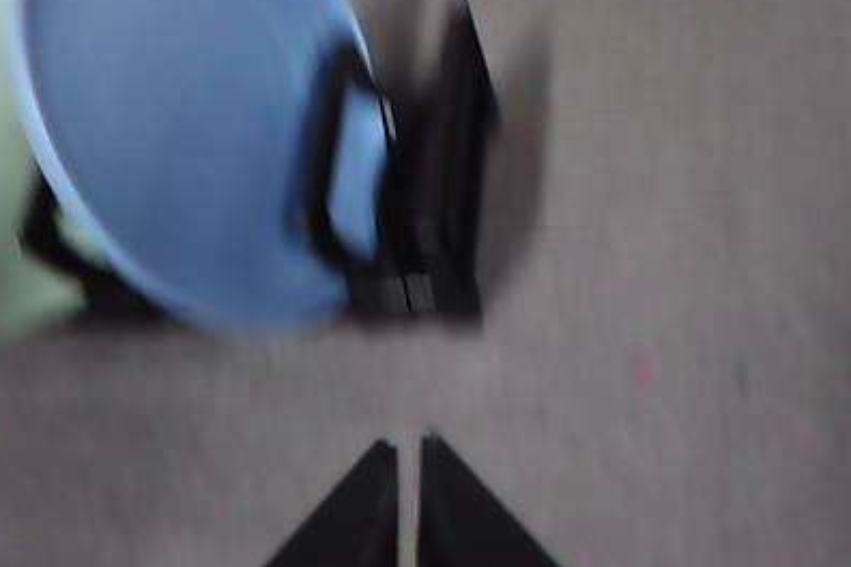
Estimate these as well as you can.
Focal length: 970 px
Euclidean distance, fingertips → the blue plate at <183, 74>?
Answer: 0.293 meters.
